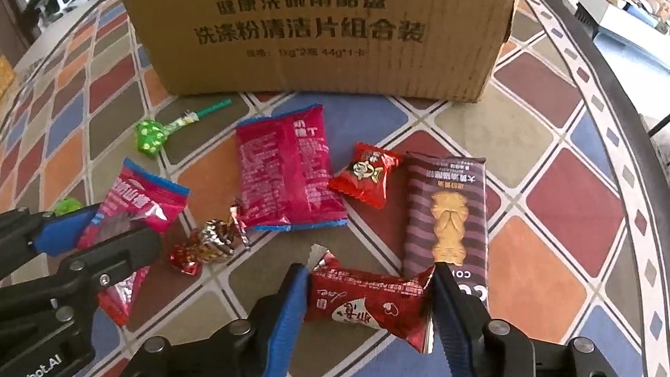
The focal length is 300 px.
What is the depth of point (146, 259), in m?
0.105
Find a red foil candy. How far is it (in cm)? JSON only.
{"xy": [348, 296], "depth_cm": 10.9}
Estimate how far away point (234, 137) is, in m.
0.179
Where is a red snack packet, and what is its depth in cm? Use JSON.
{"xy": [365, 176], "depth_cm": 14.6}
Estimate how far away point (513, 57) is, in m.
0.224
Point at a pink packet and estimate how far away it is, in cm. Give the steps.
Position in the image: (283, 152)
Endpoints: (241, 185), (330, 164)
Span in pixels = √((330 - 241)² + (185 - 164)²) = 91 px
True span ≈ 4.8 cm
Depth = focal length × true span / span in pixels = 300 × 4.8 / 91 = 15.8 cm
